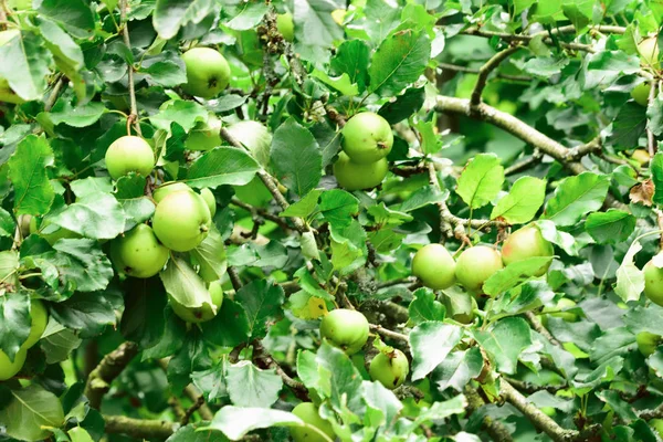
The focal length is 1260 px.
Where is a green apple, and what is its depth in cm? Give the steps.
Location: (181, 220)
Edge pixels: (171, 249), (192, 192)
Span in the image = sqrt((192 - 171)**2 + (249 - 192)**2) = 61 px
Actual span ~ 6.0 cm
Depth = focal length * actual span / span in the image = 1260 * 6.0 / 61 = 123.9 cm
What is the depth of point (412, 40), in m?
1.461
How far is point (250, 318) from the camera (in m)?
1.427
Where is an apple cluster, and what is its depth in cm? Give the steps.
Location: (165, 228)
Edge pixels: (129, 135), (198, 321)
Span in the image = sqrt((198 - 129)**2 + (321 - 135)**2) = 198 px
Actual span ~ 20.2 cm
Depth = focal length * actual span / span in the image = 1260 * 20.2 / 198 = 128.5 cm
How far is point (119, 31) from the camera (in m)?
1.416
